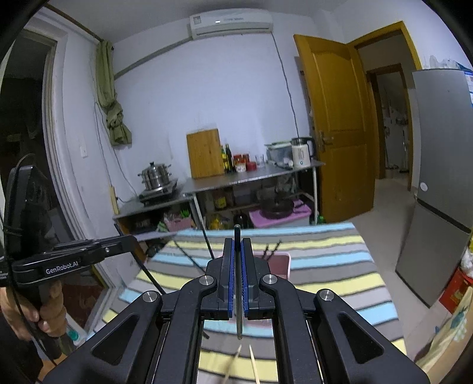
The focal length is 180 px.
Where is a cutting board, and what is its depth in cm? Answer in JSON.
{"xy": [206, 160], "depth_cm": 166.1}
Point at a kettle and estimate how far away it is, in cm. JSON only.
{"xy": [301, 154], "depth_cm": 134.3}
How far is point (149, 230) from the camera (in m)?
1.455
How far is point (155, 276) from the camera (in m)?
0.516
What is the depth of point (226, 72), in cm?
146.5
